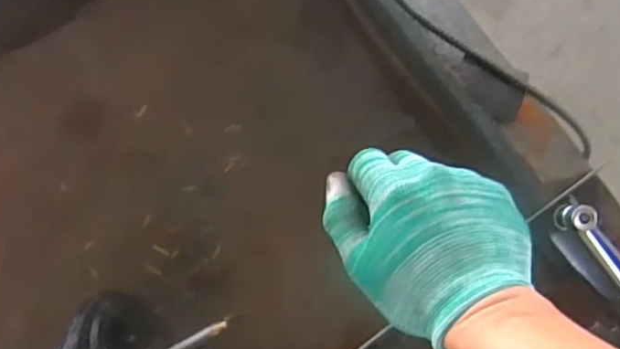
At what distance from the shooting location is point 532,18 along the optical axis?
1172 mm

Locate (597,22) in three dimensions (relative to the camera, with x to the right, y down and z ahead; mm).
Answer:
(597, -317, 1162)

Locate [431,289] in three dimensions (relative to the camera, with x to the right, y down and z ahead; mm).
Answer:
(68, 64, 322)

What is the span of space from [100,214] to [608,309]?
0.477 metres

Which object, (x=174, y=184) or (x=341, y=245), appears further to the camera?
(x=174, y=184)

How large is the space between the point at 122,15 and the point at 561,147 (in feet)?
1.488

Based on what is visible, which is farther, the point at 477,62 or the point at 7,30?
the point at 7,30

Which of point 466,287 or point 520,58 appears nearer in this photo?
point 466,287

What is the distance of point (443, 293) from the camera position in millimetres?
319

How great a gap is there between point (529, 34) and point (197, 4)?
768 mm

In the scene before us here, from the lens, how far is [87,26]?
62.5 centimetres

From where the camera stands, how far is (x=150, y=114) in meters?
0.635

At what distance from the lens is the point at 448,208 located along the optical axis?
1.082 ft

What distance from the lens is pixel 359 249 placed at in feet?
1.138

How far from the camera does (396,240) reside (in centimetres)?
33.0

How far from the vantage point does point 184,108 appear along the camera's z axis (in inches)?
25.03

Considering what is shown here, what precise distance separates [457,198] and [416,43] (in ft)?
0.530

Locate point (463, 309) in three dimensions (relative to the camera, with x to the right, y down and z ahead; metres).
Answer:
(0.084, 0.074, 0.314)

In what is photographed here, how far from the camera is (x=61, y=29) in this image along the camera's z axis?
622 millimetres

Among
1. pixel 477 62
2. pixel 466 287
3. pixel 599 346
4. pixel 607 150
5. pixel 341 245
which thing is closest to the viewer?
pixel 599 346

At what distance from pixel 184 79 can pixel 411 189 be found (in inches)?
14.69

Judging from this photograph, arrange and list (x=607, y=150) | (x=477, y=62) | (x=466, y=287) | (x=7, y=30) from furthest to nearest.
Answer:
(x=607, y=150)
(x=7, y=30)
(x=477, y=62)
(x=466, y=287)

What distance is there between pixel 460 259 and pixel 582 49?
3.355ft
